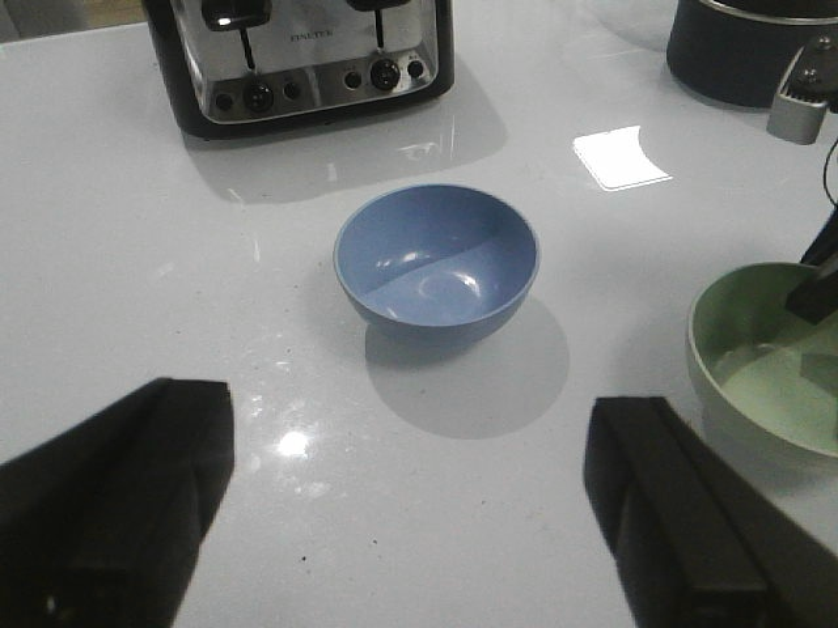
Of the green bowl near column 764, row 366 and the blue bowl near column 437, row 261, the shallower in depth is the green bowl.
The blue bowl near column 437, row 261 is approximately 13.1cm in width.
